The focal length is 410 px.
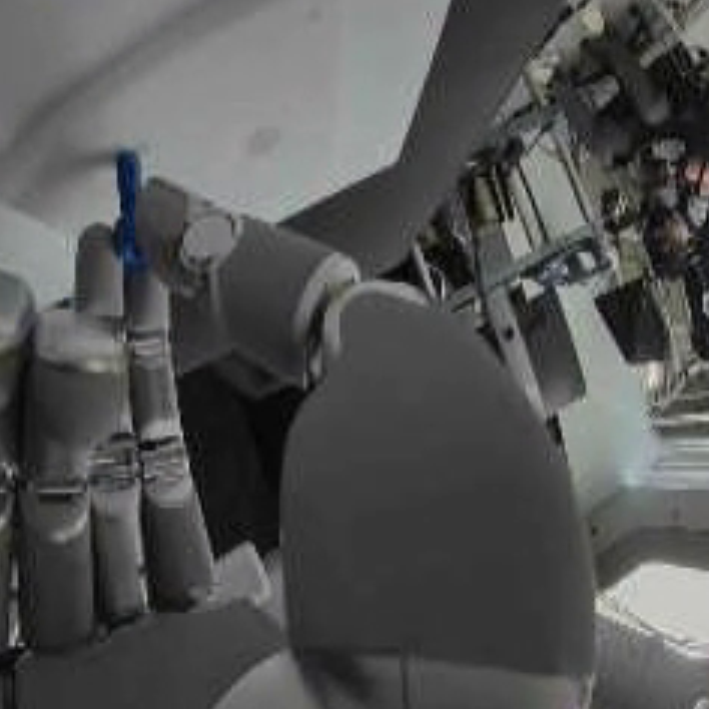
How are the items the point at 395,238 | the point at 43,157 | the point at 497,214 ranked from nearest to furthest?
the point at 43,157 < the point at 395,238 < the point at 497,214

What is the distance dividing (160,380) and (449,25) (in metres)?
0.161

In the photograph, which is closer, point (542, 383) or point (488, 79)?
point (488, 79)

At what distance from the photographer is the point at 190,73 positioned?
98 mm

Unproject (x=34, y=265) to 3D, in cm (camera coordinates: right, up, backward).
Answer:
(-12.9, 3.2, -12.8)

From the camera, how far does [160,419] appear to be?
0.108 m

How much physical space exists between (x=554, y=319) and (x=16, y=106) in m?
1.525

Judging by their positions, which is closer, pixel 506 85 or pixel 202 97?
pixel 202 97

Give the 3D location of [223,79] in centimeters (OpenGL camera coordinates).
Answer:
(-3.6, 6.9, -10.9)

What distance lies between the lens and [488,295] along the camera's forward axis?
1.289 meters

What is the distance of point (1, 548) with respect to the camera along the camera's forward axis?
5.5 centimetres

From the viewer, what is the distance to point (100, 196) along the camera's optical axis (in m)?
0.122

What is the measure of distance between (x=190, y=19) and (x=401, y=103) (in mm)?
129

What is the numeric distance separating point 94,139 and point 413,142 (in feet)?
0.646

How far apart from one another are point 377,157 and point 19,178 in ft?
0.642

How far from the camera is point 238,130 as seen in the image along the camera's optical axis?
0.453 feet

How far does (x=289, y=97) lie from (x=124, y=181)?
0.067m

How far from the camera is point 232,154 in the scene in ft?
0.492

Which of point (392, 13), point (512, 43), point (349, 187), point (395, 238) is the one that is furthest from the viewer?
point (395, 238)

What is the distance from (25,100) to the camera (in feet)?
0.233

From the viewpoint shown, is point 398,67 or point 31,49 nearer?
point 31,49

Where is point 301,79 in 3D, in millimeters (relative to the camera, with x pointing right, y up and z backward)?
(-14, 78, -132)

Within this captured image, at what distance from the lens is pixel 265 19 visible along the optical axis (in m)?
0.097
